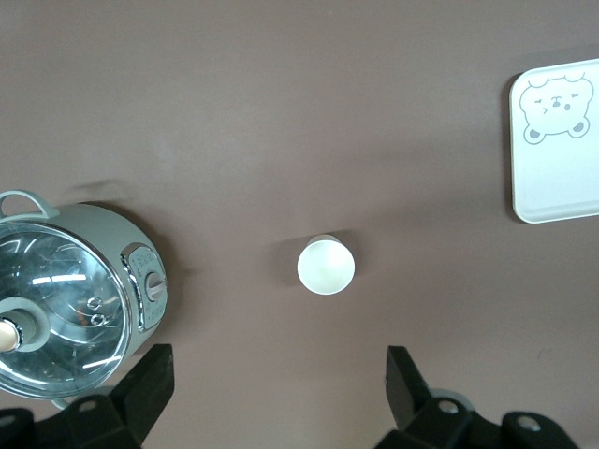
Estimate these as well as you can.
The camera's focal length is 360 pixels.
the depth at the spot at pixel x=401, y=275? No need to be exact.
~57 centimeters

Tell me the distance between the camera and the spot at pixel x=396, y=261. No need to be exact.
~57 centimeters

how far apart the spot at pixel x=495, y=333 and the spot at pixel x=401, y=275
No need to be exact.
~19 centimeters

Is it more than 29 centimeters from the camera to the spot at pixel x=514, y=388?
yep

